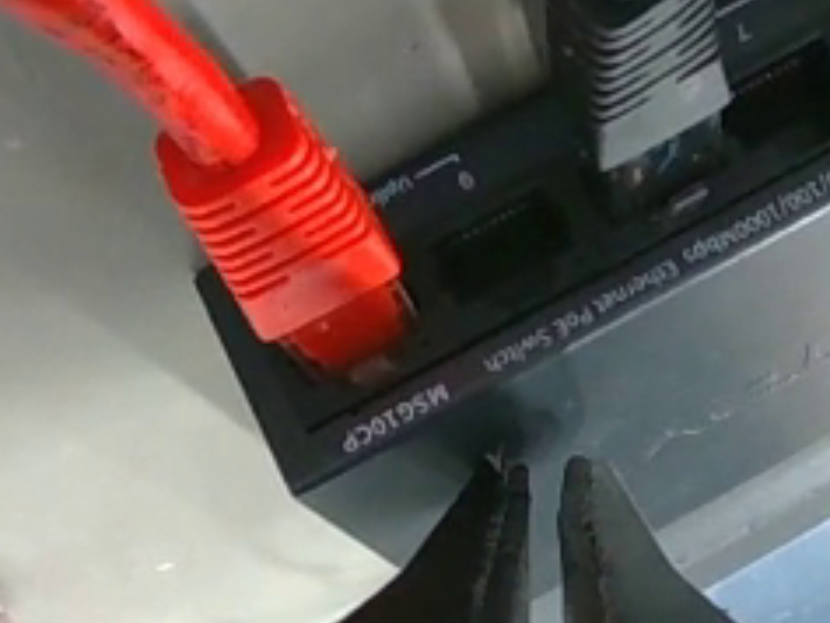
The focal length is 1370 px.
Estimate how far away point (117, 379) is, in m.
0.142
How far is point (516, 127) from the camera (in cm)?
13.0
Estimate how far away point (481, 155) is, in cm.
12.9
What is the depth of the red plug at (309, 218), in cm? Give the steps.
Physical span ≈ 1.3 cm
Endpoints: (217, 276), (360, 187)
Span in the image = √((360 − 217)² + (276 − 187)²) = 168 px
Depth = focal length × physical span / span in the image = 1370 × 1.3 / 168 = 10.6 cm
